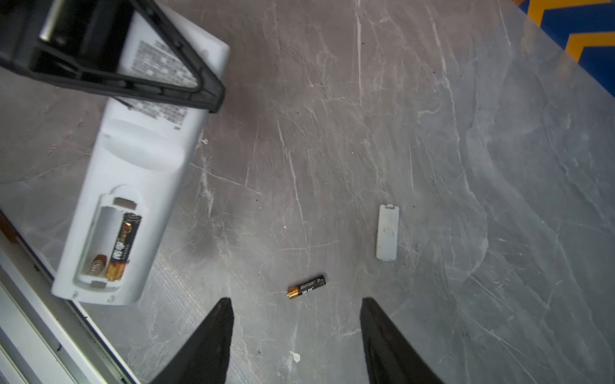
(1) I want to know the distance between the gripper fingertips and the white battery cover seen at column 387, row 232.
[a] 7.6 in [b] 5.0 in
Solution: a
